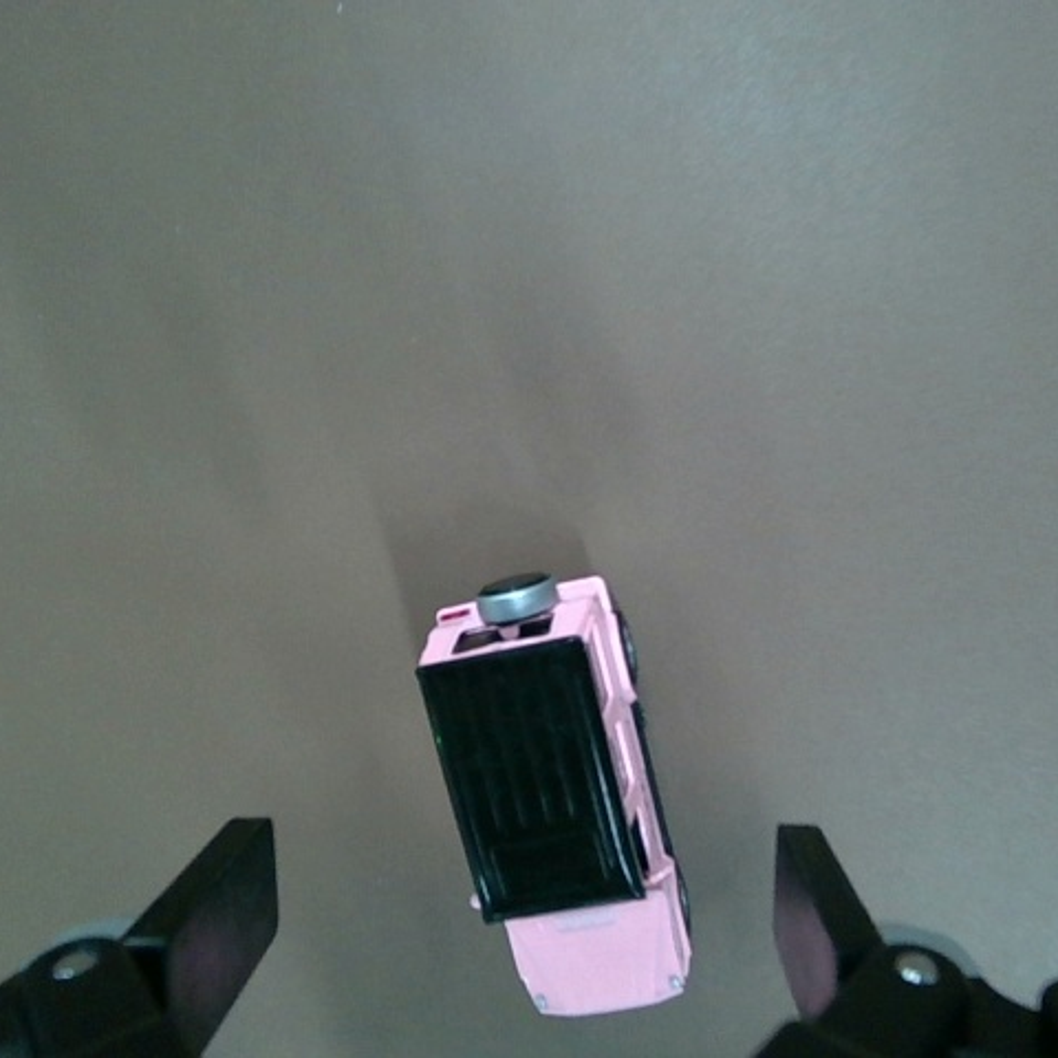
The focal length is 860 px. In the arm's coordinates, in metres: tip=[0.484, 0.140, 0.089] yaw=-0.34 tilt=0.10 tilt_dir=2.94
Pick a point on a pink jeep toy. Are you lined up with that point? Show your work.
Pink jeep toy: pixel (527, 671)
Where the gripper would land: (554, 775)
Offset right in the image ≈ -0.006 m
Offset up in the image ≈ 0.025 m
Image right, in the arm's axes = (cos(yaw), sin(yaw)) = (cos(-0.34), sin(-0.34)) = (0.943, -0.333)
Image up, in the arm's axes = (-sin(yaw), cos(yaw)) = (0.333, 0.943)
Move = offset right × image right + offset up × image up = -0.006 × (0.943, -0.333) + 0.025 × (0.333, 0.943) = (0.003, 0.026) m
Goal = tip + move = (0.484, 0.140) + (0.003, 0.026) = (0.487, 0.166) m
Distance to move = √(0.003² + 0.026²) = 0.026 m
Lined up (within 0.02 m)? 0.026 ≥ 0.02, so no
